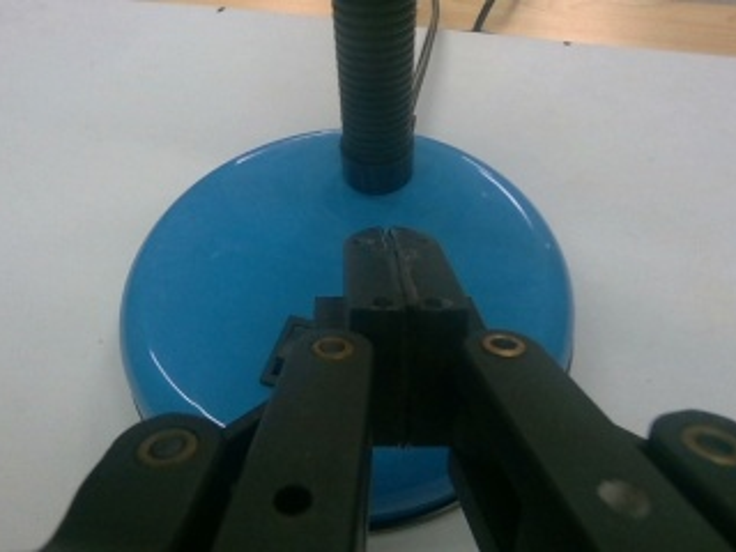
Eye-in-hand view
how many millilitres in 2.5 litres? 2500 ml
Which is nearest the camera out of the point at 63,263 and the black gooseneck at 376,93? the black gooseneck at 376,93
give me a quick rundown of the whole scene A black gripper reaches in from the bottom over a round, glossy blue base with a dark ribbed tube rising from its far side. The base sits on a white surface, with a strip of light wood and some cable visible at the top.
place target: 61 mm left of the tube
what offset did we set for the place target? The place target is set at 61 mm left of the tube.
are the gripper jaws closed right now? Yes, they're shut together.
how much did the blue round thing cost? Can't tell that from a photo.
